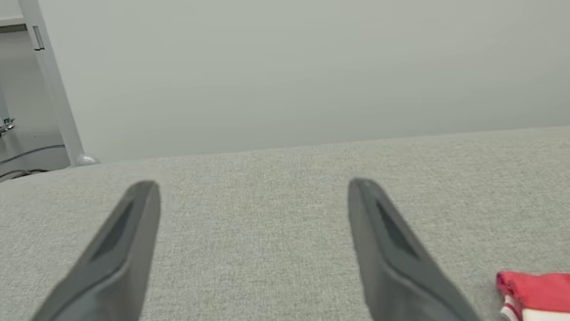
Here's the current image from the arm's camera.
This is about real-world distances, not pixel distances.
- Quick check: how far is pixel x=400, y=77 from pixel x=178, y=316?
- ~49.8 cm.
- Estimate the distance from the camera to pixel x=178, y=316.
- ~28.1 cm.
- From where this photo was taken, how far away is pixel x=207, y=298?
- ~29.2 cm.
- depth of pixel x=255, y=29
- ~64.5 cm.
